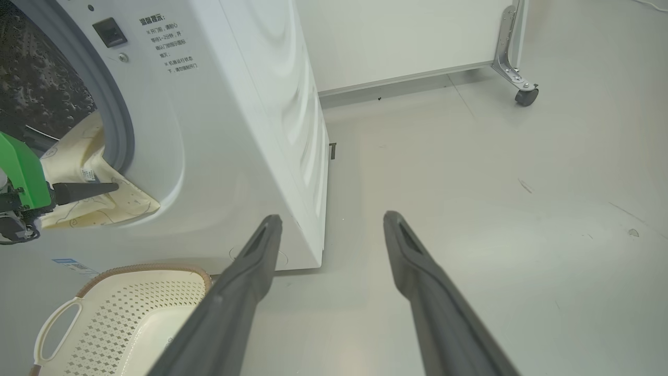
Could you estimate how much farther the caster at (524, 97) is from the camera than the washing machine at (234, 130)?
Subtracting the depth of the washing machine at (234, 130) from that of the caster at (524, 97) gives 47.5 cm.
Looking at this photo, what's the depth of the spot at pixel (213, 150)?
Seen from the camera, the spot at pixel (213, 150) lies at a depth of 29.7 cm.
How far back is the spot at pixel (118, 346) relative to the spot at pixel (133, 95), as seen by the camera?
Seen from the camera, the spot at pixel (118, 346) lies further off than the spot at pixel (133, 95) by about 21.7 cm.
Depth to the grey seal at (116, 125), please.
From the lens, the grey seal at (116, 125) is about 29.3 cm away.
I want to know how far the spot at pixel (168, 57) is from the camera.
The range from the camera to the spot at pixel (168, 57) is 22.3 cm.
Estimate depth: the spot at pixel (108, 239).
The spot at pixel (108, 239) is at a depth of 45.0 cm.
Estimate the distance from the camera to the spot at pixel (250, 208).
The spot at pixel (250, 208) is at a depth of 37.4 cm.
